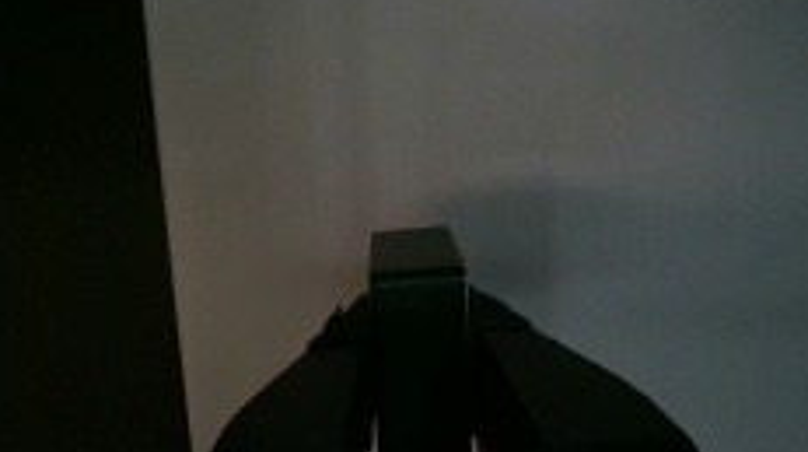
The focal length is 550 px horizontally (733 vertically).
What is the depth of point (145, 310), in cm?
18.0
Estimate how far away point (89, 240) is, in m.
0.18
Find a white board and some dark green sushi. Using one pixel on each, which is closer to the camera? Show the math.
White board: at (585, 19), depth ≈ 15.1 cm
Dark green sushi: at (424, 341), depth ≈ 10.7 cm
Depths: 10.7 < 15.1
Answer: dark green sushi
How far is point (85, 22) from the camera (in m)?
0.17
